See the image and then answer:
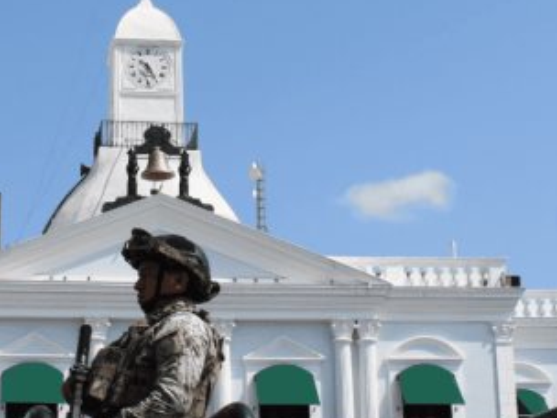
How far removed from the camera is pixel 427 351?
106 ft

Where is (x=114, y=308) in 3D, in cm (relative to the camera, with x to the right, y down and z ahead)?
(-336, 205, 3091)

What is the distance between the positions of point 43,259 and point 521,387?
11.2 meters

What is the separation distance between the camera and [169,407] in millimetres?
4662

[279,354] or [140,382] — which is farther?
[279,354]

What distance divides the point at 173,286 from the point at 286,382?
86.4ft

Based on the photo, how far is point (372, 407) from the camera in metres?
31.1

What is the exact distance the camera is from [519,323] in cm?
3410

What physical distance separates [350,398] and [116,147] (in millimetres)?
10407

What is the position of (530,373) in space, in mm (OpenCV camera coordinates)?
(5750, 3742, 34312)

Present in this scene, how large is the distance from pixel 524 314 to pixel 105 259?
9.99 metres

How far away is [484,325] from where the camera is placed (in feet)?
107

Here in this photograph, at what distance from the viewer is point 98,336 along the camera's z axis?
31083 millimetres

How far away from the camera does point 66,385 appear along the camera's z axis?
5.04m

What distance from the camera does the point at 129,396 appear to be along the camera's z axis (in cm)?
488

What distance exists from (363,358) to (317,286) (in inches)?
70.8

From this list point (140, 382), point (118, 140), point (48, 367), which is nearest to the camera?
point (140, 382)

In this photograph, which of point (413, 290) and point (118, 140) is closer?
point (413, 290)

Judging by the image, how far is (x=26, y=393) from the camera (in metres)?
29.8

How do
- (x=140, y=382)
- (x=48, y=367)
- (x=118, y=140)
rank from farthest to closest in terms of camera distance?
(x=118, y=140) > (x=48, y=367) > (x=140, y=382)

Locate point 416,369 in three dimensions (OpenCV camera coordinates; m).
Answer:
(2.93, 3.40, 31.89)

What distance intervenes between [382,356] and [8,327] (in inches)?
309
